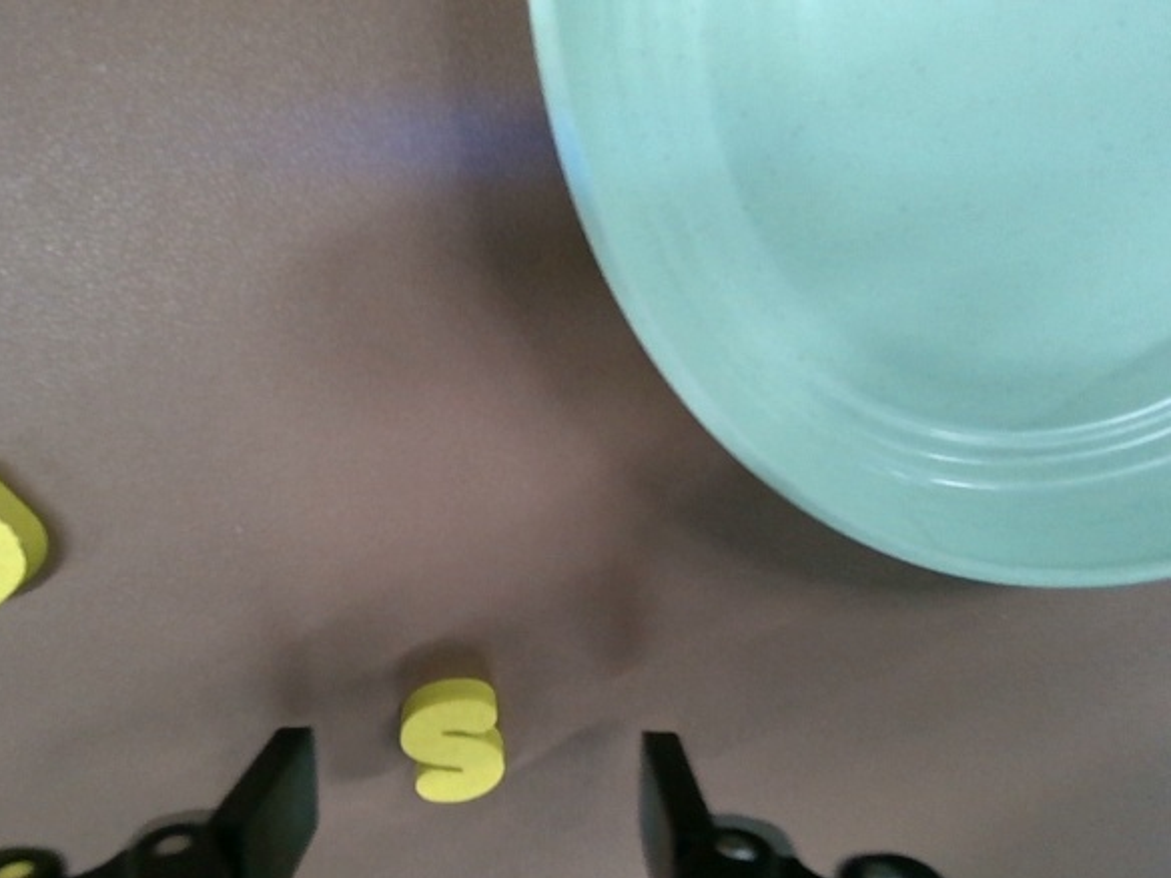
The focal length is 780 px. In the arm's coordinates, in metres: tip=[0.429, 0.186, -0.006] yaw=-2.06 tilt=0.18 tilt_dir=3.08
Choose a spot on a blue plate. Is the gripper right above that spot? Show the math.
Blue plate: at (879, 219)
Going straight down, the gripper lands at: (483, 766)
Gap right in the image ≈ 0.072 m
Gap up in the image ≈ 0.110 m
Image right, in the arm's axes = (cos(yaw), sin(yaw)) = (cos(-2.06), sin(-2.06)) = (-0.470, -0.883)
Image up, in the arm's axes = (-sin(yaw), cos(yaw)) = (0.883, -0.470)
Move = gap right × image right + gap up × image up = 0.072 × (-0.470, -0.883) + 0.110 × (0.883, -0.470) = (0.063, -0.115) m
Target = tip + move = (0.429, 0.186) + (0.063, -0.115) = (0.492, 0.071) m
Length of the move = √(0.063² + (-0.115)²) = 0.131 m
Lined up (within 0.02 m)? 0.131 ≥ 0.02, so no
